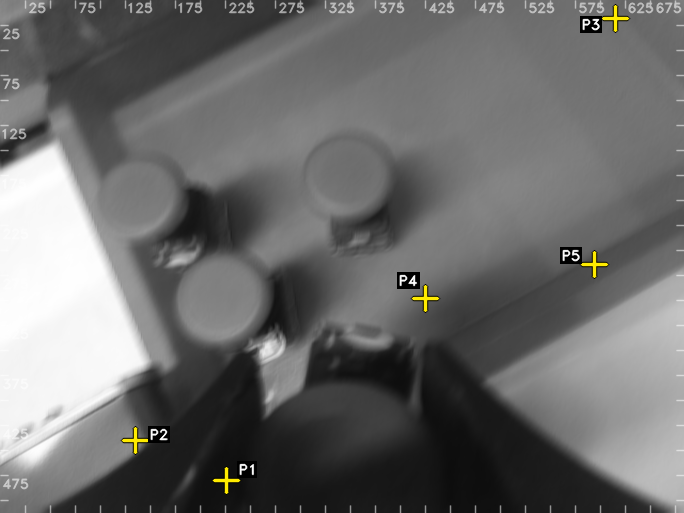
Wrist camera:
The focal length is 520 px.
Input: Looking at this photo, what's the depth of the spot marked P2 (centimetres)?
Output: 20.5 cm.
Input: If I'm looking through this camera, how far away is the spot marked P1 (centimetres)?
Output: 8.0 cm.
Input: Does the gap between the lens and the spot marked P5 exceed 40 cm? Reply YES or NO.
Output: NO.
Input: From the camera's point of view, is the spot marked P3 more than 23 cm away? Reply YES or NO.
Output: YES.
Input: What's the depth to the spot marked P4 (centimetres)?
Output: 27.2 cm.
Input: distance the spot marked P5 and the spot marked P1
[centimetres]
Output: 22.7 cm.
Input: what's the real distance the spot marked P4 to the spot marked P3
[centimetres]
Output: 19.3 cm.
